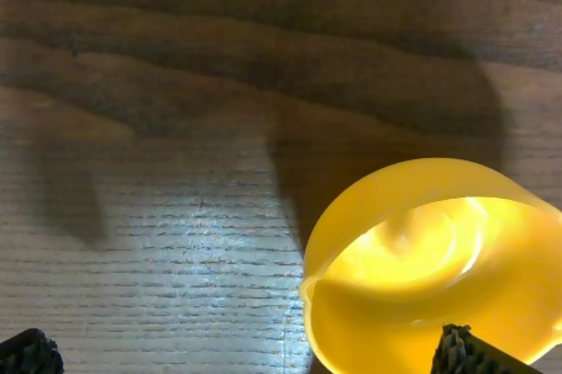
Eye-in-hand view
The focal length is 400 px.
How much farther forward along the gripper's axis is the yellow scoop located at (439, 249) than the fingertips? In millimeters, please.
30 millimeters
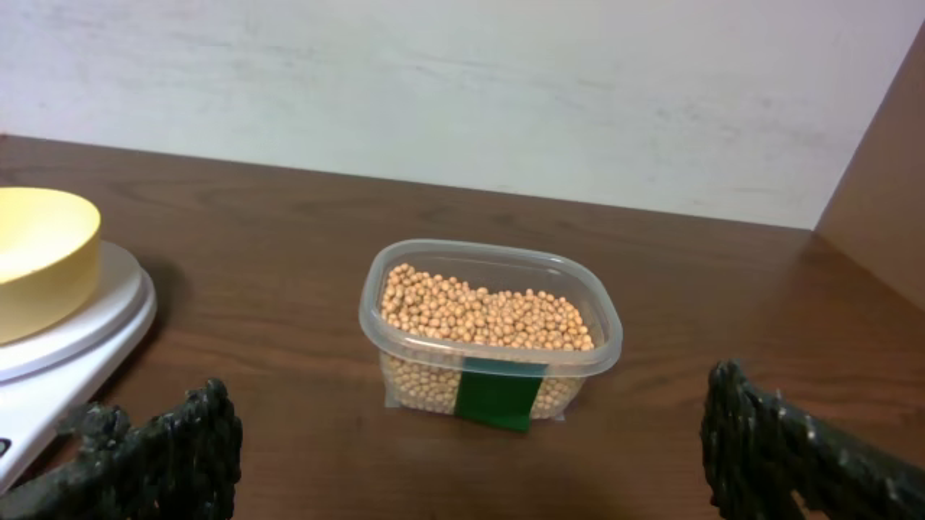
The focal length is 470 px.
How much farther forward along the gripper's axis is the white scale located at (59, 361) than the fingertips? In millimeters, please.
140 millimeters
